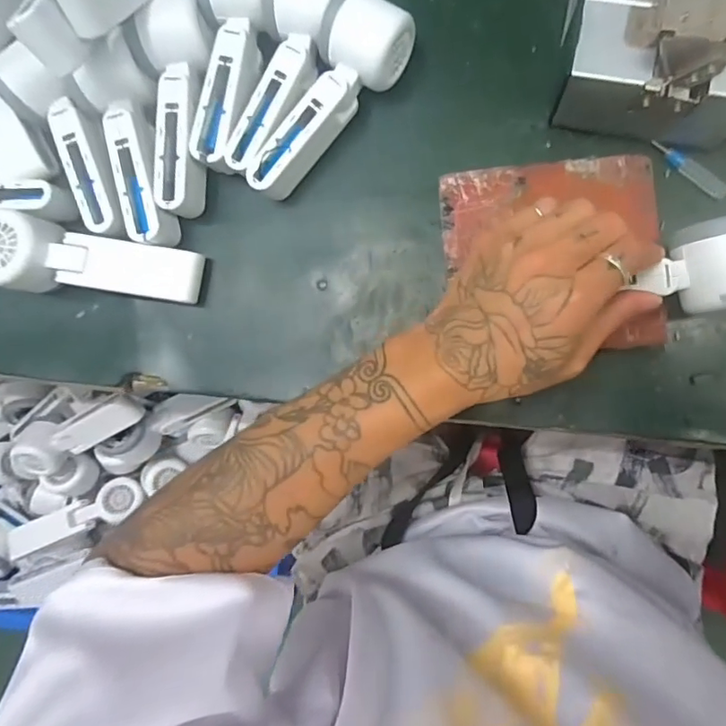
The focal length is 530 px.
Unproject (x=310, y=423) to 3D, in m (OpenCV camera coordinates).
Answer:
(-0.029, 0.033, 0.308)

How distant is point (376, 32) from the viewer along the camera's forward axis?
354mm

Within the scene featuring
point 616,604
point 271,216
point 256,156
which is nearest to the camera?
point 616,604

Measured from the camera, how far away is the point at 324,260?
1.357 ft

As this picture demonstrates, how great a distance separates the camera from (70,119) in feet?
1.319

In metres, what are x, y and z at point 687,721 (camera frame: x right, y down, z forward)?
(0.163, 0.178, 0.267)

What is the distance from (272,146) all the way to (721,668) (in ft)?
1.422

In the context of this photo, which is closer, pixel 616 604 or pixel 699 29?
pixel 699 29

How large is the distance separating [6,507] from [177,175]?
68.3 cm

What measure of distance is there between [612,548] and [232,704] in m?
0.352

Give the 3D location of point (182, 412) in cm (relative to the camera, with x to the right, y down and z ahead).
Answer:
(-24.1, 6.3, 74.6)

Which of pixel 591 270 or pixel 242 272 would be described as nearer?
pixel 591 270

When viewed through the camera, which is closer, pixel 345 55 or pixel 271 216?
pixel 345 55

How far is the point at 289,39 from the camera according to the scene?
378 mm

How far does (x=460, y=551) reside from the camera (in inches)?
16.63

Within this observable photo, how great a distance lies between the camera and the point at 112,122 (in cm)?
39.3

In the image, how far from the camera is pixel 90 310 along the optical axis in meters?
0.447

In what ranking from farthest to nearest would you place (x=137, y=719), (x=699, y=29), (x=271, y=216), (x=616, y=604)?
(x=271, y=216) → (x=616, y=604) → (x=699, y=29) → (x=137, y=719)

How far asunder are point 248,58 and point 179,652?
38.5 cm

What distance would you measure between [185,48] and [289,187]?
126 millimetres

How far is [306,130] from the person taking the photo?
0.372 metres

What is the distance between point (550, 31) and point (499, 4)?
47 mm

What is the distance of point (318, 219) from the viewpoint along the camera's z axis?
0.417 metres
